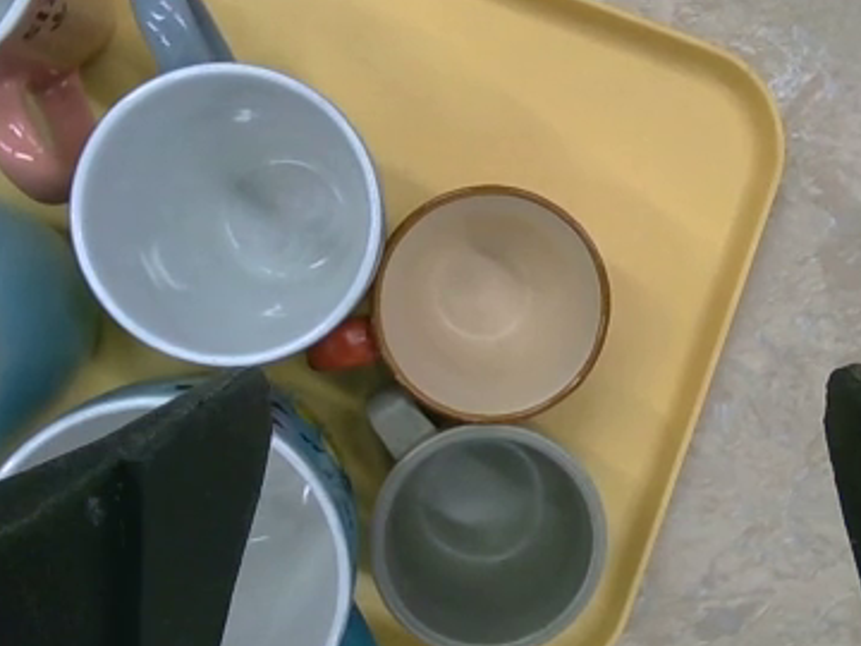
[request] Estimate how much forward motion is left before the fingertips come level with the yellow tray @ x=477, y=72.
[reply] Around 6.3 inches.
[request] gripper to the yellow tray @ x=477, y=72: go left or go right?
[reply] Left.
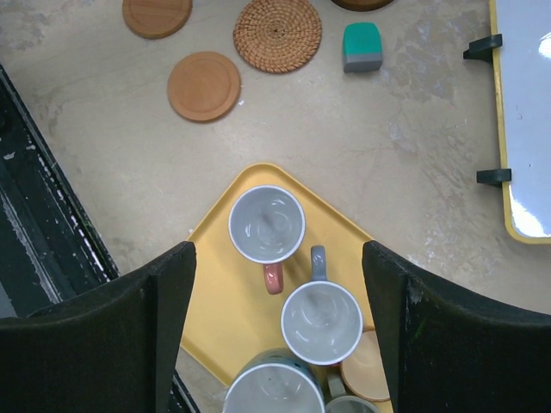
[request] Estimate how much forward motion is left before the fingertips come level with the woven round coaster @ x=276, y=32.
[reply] Around 13.7 inches.
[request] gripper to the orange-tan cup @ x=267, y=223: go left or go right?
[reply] Left.
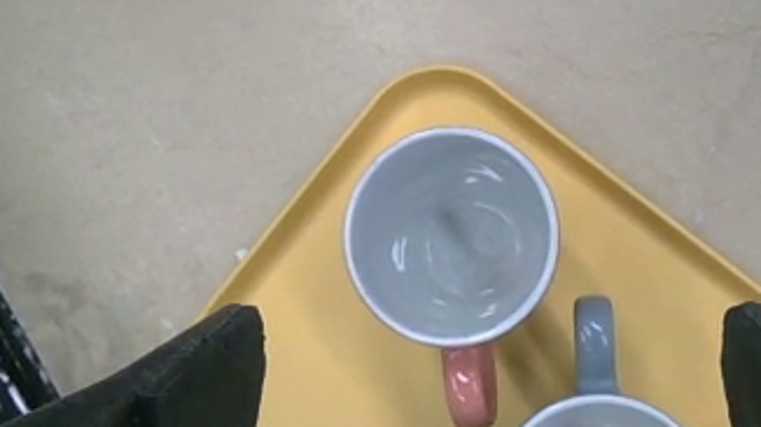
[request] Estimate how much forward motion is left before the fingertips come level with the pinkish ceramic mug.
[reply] Around 5.1 inches.
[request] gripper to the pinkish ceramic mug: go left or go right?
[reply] Left.
